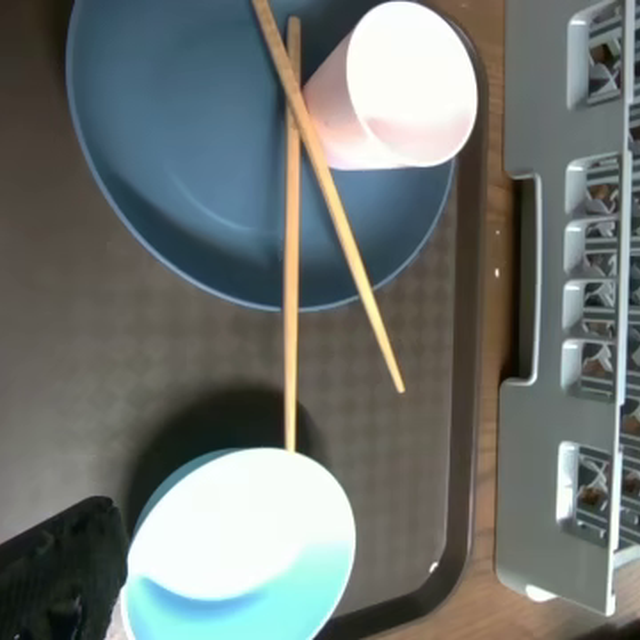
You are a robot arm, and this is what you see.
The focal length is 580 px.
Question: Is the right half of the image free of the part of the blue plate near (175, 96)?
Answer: yes

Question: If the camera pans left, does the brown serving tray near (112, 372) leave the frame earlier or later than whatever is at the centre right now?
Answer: later

